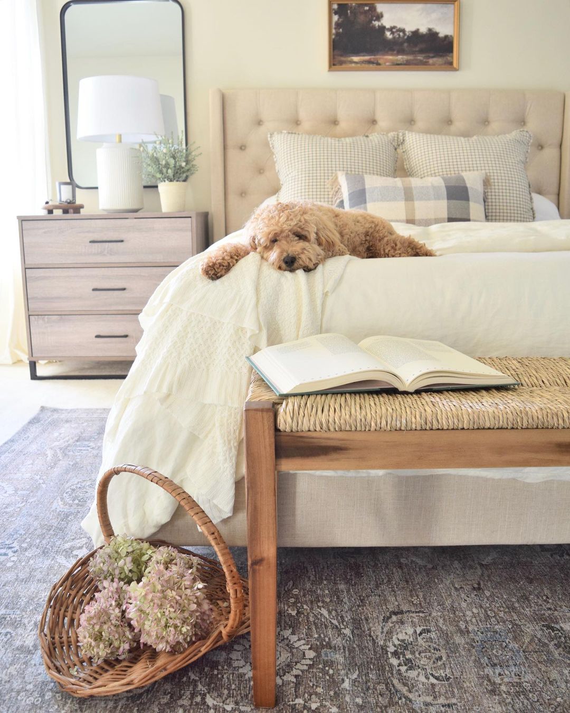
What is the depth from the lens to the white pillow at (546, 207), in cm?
295.9
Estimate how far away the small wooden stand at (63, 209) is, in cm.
302.2
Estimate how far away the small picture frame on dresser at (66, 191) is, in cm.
309.2
